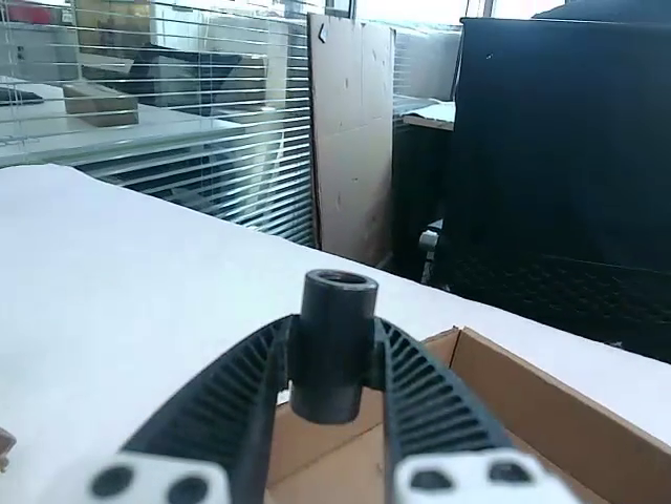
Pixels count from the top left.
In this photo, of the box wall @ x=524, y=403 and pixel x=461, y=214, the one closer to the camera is the box wall @ x=524, y=403.
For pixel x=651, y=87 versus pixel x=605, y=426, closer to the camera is pixel x=605, y=426.
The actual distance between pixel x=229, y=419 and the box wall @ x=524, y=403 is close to 0.179 meters.
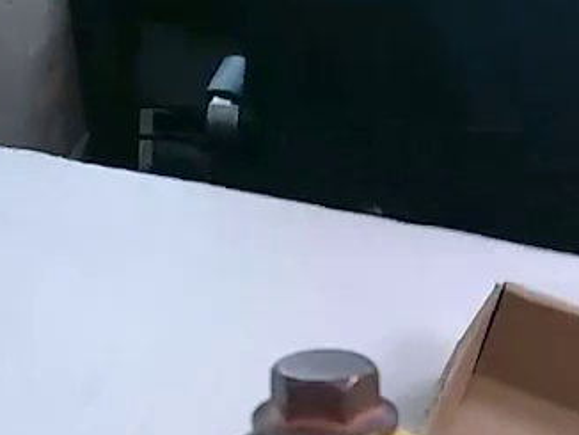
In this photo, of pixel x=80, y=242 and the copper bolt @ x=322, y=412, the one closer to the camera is the copper bolt @ x=322, y=412.
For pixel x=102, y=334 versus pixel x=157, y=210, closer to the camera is pixel x=102, y=334.
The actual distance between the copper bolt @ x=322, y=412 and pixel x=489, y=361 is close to 0.235 meters.
